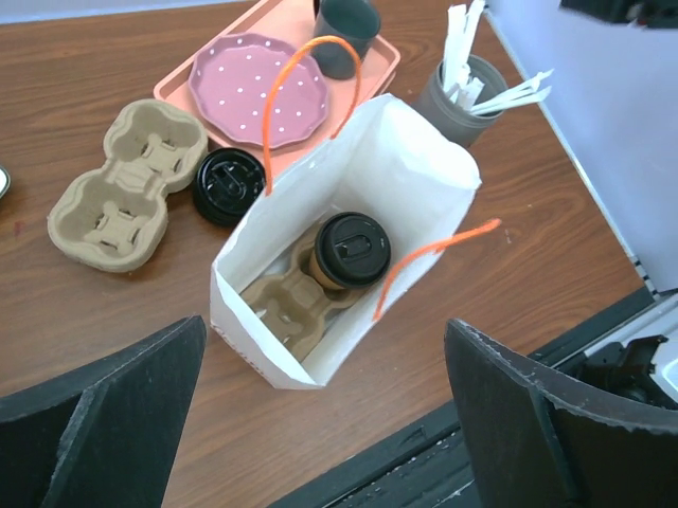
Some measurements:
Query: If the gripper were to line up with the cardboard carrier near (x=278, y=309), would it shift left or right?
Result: The cardboard carrier near (x=278, y=309) lies to the gripper's left.
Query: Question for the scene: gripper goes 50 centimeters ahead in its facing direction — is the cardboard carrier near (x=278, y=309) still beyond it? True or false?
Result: false
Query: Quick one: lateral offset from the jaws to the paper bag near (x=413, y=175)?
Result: To line the gripper up with the paper bag near (x=413, y=175), it needs to move 7.3 centimeters to the right.
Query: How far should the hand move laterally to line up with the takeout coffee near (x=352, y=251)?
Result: In the left-right direction, the takeout coffee near (x=352, y=251) is displaced from the claw by 1.7 centimeters to the right.
